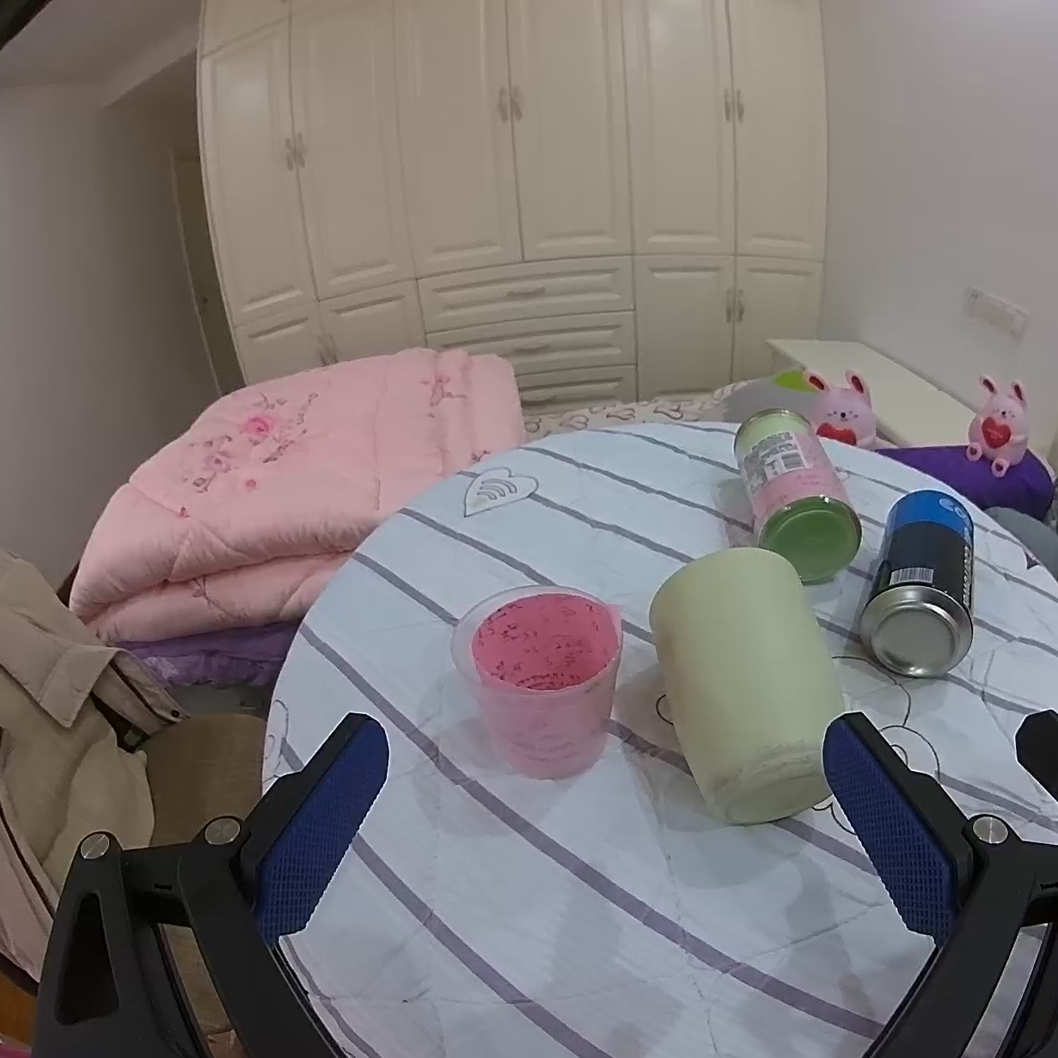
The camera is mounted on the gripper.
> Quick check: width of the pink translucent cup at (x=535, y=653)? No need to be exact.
62 millimetres
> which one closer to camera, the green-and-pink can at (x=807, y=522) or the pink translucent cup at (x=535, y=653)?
the pink translucent cup
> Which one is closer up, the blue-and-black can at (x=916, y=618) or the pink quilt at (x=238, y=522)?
the blue-and-black can
